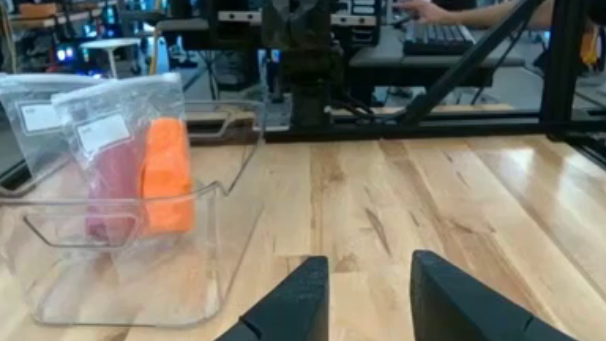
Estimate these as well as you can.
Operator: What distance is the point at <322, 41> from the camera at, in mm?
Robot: 550mm
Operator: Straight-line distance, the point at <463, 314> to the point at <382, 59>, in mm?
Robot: 1105mm
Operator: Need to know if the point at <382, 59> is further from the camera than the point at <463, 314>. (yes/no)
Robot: yes
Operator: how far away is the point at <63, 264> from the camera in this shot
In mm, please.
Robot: 378mm
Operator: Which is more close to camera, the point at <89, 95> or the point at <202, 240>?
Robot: the point at <202, 240>
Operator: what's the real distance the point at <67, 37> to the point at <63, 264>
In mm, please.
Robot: 4371mm
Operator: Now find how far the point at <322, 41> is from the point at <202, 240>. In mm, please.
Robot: 278mm
